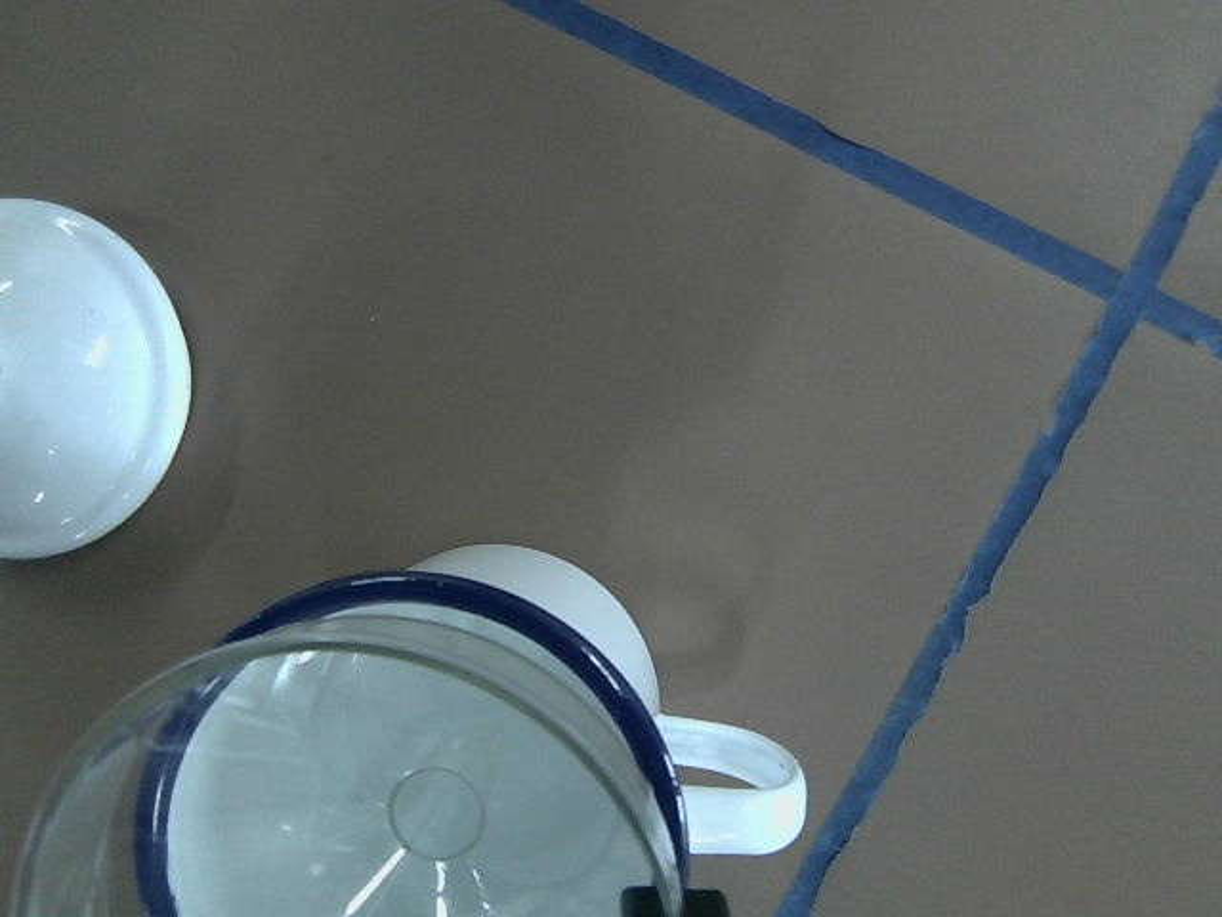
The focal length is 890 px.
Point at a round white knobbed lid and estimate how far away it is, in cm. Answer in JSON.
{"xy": [96, 367], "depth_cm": 26.3}
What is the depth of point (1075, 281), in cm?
25.8
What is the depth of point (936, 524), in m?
0.26
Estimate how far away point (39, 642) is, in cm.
28.2
